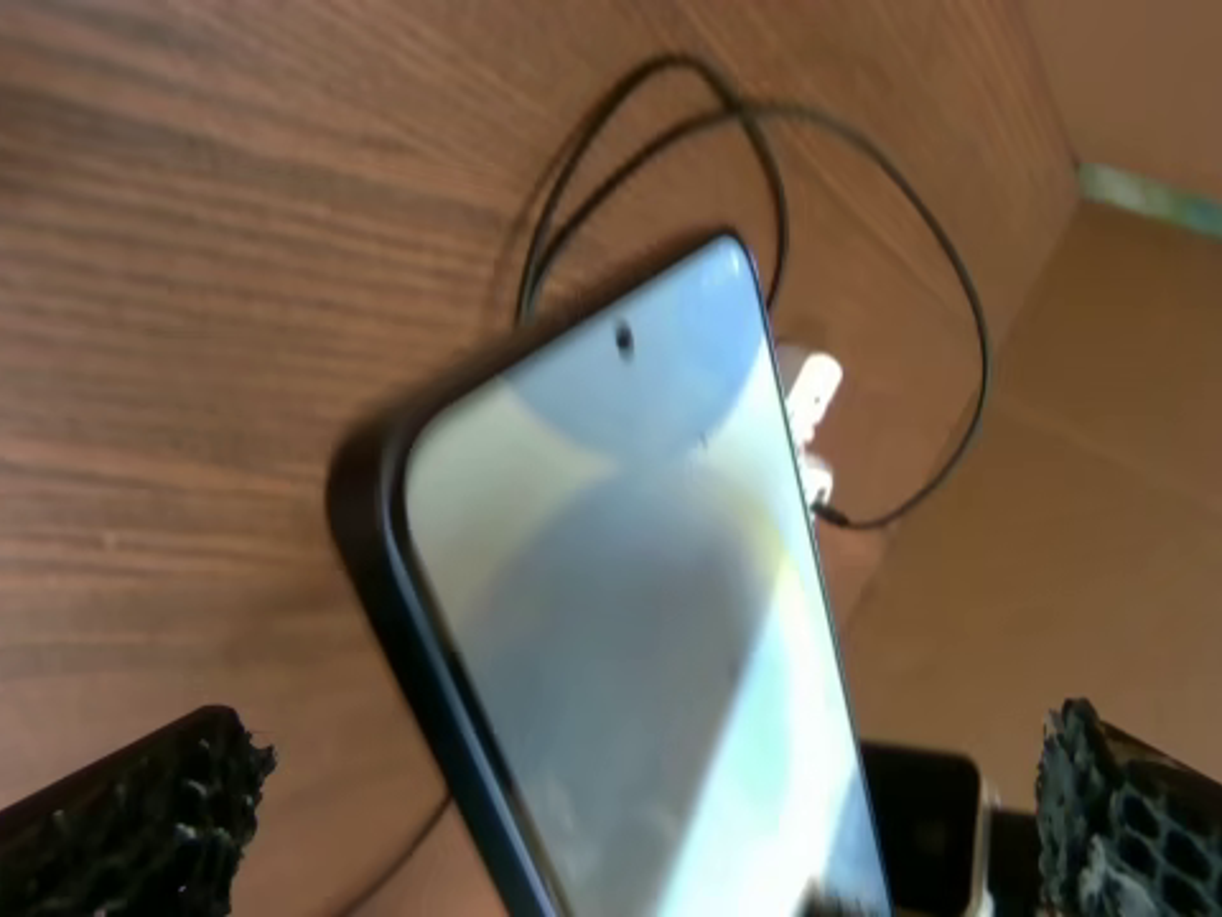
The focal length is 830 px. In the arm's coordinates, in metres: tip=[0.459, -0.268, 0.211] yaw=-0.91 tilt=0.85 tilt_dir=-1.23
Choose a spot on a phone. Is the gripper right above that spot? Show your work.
Phone: pixel (568, 513)
Where the gripper would land: (651, 752)
Offset right in the picture ≈ 0.000 m
Offset up in the picture ≈ 0.031 m
Picture right, in the arm's axes = (cos(yaw), sin(yaw)) = (cos(-0.91), sin(-0.91)) = (0.614, -0.790)
Picture up, in the arm's axes = (-sin(yaw), cos(yaw)) = (0.790, 0.614)
Move = offset right × picture right + offset up × picture up = 0.000 × (0.614, -0.790) + 0.031 × (0.790, 0.614) = (0.024, 0.019) m
New position = tip + move = (0.459, -0.268) + (0.024, 0.019) = (0.483, -0.249) m
Length of the move = √(0.024² + 0.019²) = 0.031 m
Lined up (within 0.02 m)? 0.031 ≥ 0.02, so no
